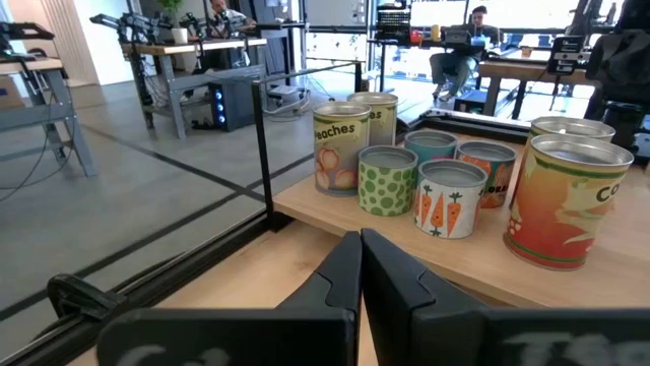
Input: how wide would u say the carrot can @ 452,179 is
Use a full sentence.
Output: The span of the carrot can @ 452,179 from edge to edge is 5.8 centimeters.
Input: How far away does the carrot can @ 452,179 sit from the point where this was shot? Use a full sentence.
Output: The depth of the carrot can @ 452,179 is 31.9 centimeters.
